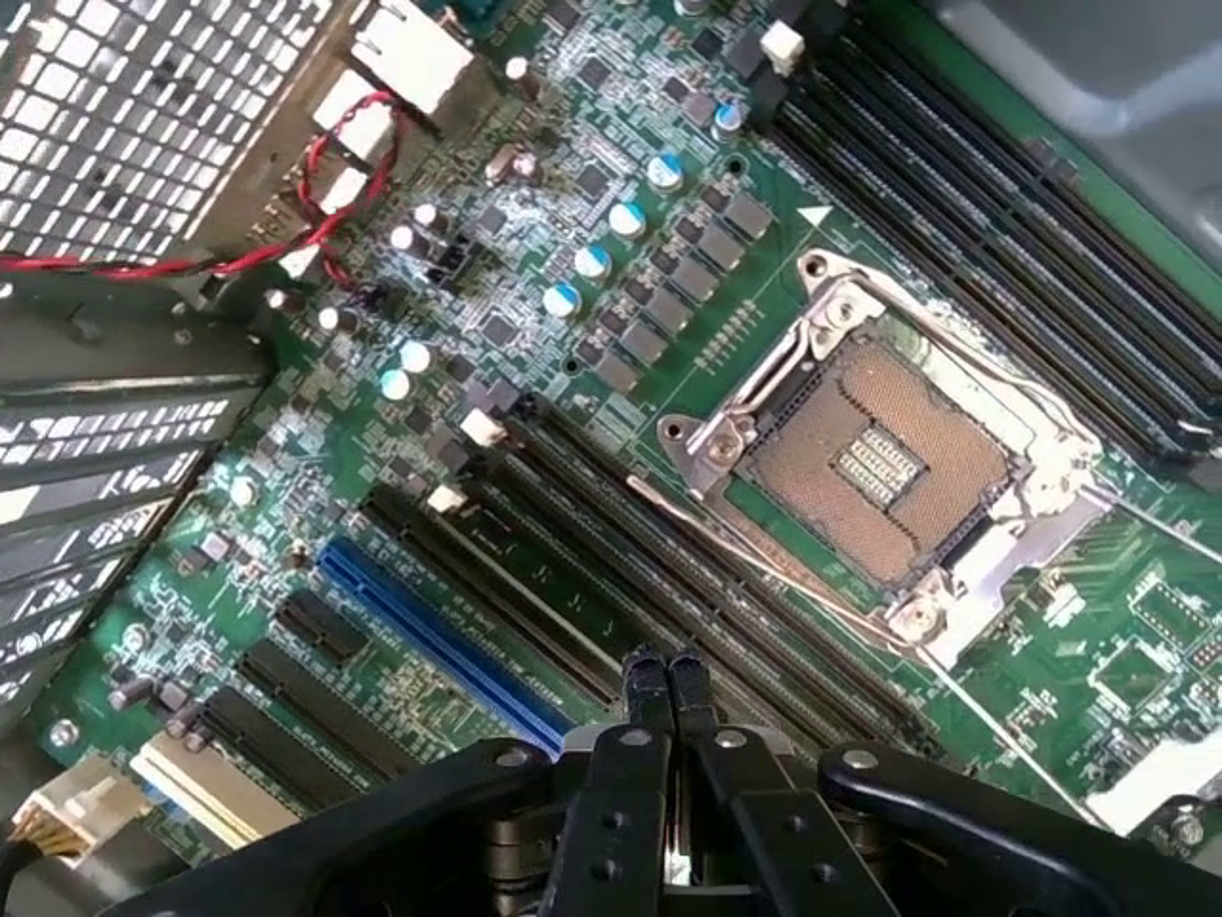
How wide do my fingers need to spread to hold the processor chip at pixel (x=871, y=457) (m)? 0.058
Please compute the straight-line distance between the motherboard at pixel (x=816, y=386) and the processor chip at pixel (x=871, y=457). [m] 0.024
